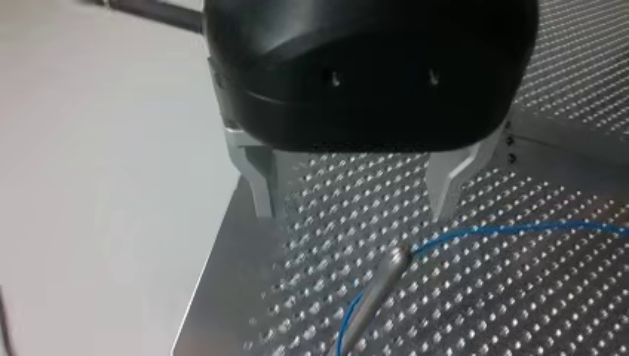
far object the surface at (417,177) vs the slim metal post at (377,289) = the surface at (417,177)
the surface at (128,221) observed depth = 374 millimeters
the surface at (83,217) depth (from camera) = 368 millimeters
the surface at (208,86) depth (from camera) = 520 millimeters
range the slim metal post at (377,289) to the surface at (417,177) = 255 millimeters
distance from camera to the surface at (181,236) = 374 millimeters
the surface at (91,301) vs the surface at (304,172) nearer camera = the surface at (91,301)
